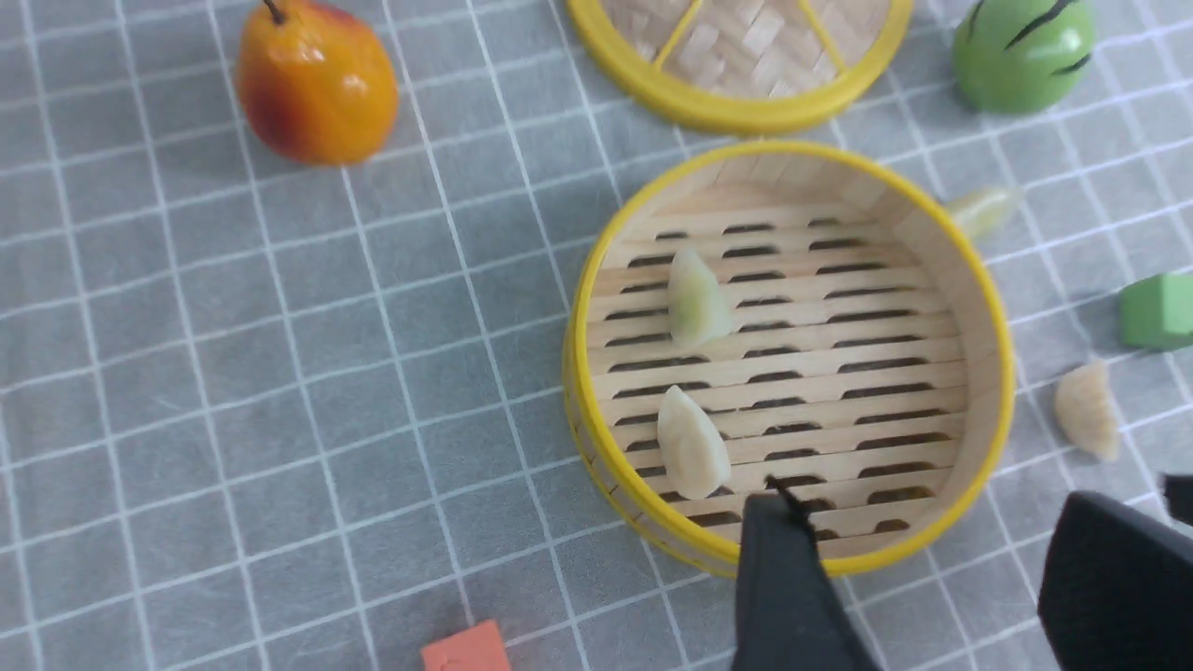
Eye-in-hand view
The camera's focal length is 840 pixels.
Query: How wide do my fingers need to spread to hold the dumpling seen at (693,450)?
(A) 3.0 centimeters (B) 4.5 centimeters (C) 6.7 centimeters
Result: (A) 3.0 centimeters
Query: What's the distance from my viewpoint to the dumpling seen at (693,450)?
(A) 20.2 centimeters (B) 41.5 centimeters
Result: (B) 41.5 centimeters
